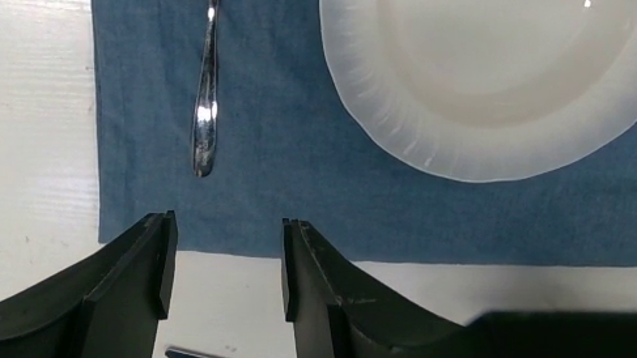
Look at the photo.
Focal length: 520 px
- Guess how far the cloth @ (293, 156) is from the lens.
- 335 millimetres.
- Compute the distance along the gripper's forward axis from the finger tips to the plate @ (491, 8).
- 180 millimetres.
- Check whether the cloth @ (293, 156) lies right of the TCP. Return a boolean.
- True
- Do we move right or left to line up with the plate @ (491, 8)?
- Right.
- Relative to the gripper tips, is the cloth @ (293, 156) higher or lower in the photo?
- Higher.
